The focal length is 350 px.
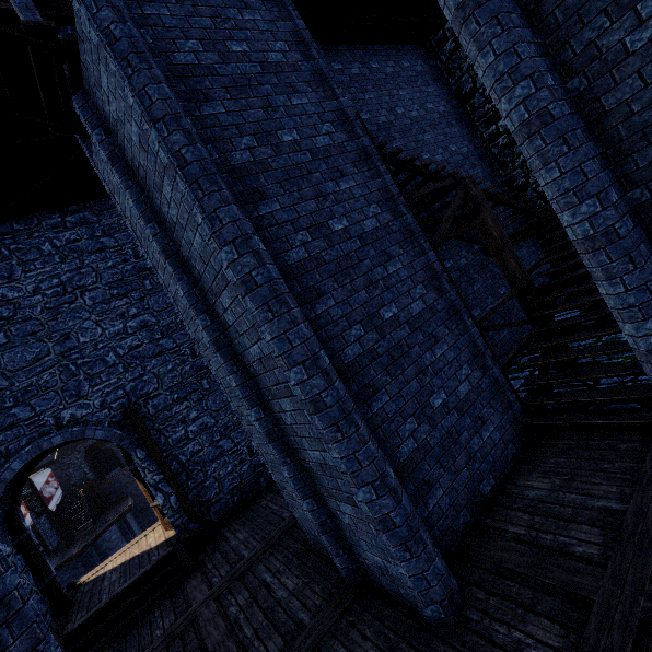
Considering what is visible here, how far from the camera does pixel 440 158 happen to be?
10.3m

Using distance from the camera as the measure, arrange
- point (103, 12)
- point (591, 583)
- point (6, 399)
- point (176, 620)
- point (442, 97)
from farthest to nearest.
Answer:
1. point (442, 97)
2. point (6, 399)
3. point (176, 620)
4. point (103, 12)
5. point (591, 583)

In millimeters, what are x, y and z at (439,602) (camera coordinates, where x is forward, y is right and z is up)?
(3860, 1236, -3000)

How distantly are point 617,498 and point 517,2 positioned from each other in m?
5.98

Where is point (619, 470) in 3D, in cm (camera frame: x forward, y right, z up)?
(446, 375, -185)

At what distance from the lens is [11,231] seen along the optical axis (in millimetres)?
9270

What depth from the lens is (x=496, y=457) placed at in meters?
5.50

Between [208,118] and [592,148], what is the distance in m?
4.72

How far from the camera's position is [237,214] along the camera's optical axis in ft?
12.5

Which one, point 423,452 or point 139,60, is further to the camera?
point 423,452

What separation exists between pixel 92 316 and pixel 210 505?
20.2ft

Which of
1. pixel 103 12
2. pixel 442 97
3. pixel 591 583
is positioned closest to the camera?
pixel 591 583

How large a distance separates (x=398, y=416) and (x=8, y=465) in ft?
29.8

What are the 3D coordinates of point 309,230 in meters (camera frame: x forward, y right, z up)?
(4.88, -0.23, 1.34)

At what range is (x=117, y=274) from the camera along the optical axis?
10.2 m

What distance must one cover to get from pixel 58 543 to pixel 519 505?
4021 centimetres

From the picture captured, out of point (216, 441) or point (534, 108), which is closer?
point (534, 108)

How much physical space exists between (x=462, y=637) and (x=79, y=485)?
41.0 metres

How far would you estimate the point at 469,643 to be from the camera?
11.7ft

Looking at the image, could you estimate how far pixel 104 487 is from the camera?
114 ft

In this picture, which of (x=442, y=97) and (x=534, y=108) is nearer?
(x=534, y=108)

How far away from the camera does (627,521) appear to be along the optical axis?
3792 mm

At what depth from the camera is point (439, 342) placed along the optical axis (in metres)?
5.54
